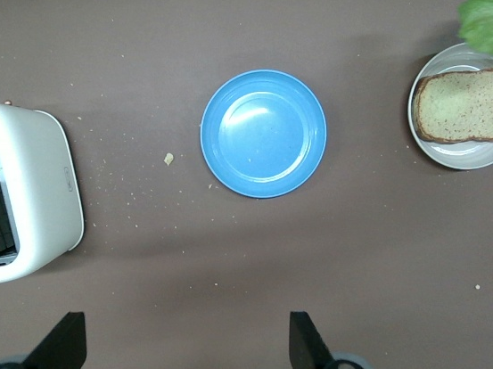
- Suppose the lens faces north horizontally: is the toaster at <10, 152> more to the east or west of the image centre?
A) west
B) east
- A)
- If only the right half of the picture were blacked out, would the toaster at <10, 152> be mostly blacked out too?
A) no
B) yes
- A)
